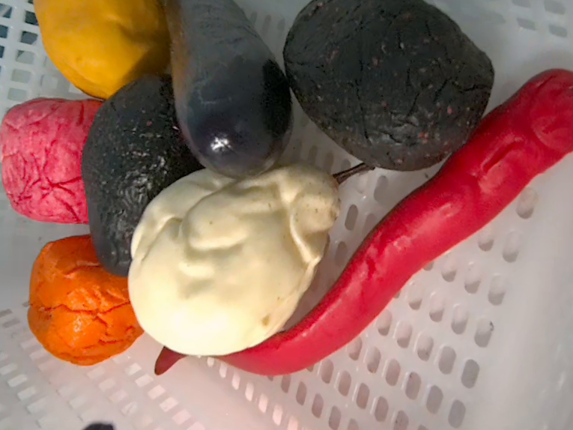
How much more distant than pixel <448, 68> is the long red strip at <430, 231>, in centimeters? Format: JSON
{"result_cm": 2.7}
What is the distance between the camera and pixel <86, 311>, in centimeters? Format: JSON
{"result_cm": 26.2}
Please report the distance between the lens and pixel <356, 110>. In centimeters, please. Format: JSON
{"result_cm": 16.0}
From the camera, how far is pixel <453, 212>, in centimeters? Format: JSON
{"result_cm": 17.3}
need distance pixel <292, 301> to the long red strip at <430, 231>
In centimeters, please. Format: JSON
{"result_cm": 5.9}
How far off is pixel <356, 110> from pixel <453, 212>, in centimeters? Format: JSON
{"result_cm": 4.9}
